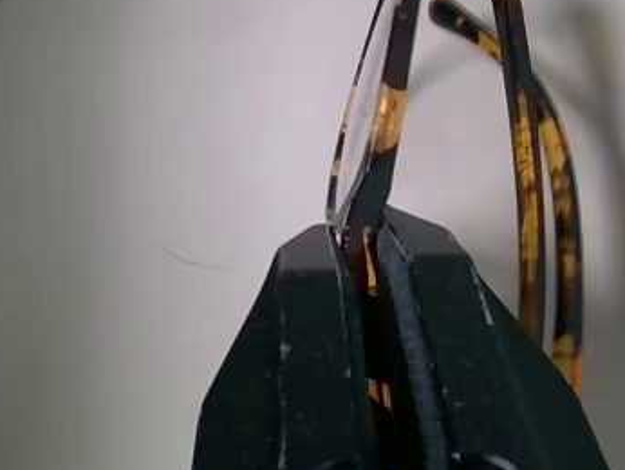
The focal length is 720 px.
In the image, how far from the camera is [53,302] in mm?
146

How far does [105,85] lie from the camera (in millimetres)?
170

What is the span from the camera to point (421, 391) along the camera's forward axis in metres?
0.065

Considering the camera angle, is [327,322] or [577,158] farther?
[577,158]

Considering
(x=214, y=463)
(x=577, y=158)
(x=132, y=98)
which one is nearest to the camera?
(x=214, y=463)

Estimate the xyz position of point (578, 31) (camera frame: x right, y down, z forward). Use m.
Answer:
(0.054, -0.041, 0.144)

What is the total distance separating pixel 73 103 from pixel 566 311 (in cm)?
12.1

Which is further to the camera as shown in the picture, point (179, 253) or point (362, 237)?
point (179, 253)

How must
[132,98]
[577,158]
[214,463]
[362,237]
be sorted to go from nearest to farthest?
[214,463] < [362,237] < [577,158] < [132,98]

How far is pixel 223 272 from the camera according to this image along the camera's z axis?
0.458 feet

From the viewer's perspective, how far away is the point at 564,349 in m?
0.114

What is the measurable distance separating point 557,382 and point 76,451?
0.310 feet

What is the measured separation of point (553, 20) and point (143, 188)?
0.093 m

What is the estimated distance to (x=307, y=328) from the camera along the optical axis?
0.070 m

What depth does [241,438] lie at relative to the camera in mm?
62

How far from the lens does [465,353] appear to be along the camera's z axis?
0.217ft

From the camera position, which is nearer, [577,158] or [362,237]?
[362,237]

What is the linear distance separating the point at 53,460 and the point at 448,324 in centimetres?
9.2

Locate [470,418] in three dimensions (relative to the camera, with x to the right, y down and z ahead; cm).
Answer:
(1.3, 1.5, 6.1)

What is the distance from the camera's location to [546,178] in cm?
13.0

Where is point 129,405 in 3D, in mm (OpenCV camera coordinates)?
(-34, 31, 132)
